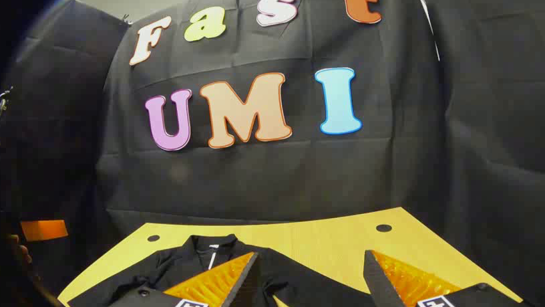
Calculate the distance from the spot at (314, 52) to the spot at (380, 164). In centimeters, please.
About 60.0 centimeters

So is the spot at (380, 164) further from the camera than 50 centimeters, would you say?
Yes

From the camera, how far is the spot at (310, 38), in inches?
About 32.7 inches

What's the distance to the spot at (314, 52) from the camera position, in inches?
About 32.9 inches

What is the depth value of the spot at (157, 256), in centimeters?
About 55.1 centimeters

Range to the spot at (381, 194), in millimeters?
About 814 millimeters

